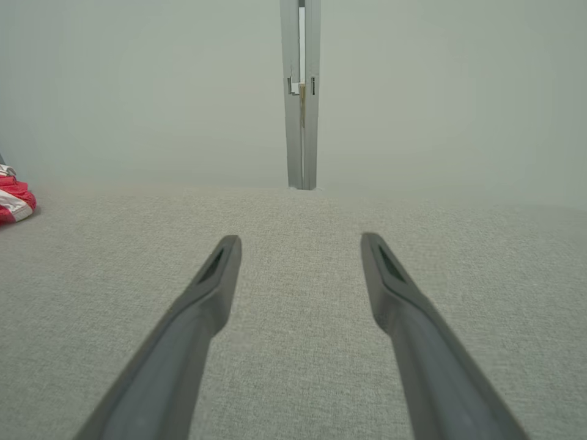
Input: I want to know how far point (265, 351) is from the camera. No need to be exact. Tell me briefly.
Output: Somewhere near 0.22 m.
Input: How far apart, point to point, are point (265, 351) and point (258, 27)? No need to be exact. Tell me briefly.
Output: Roughly 0.64 m in a straight line.
Input: I want to know how far point (574, 176) is from the camera. No need to be exact. Tell me briefly.
Output: Close to 0.64 m.
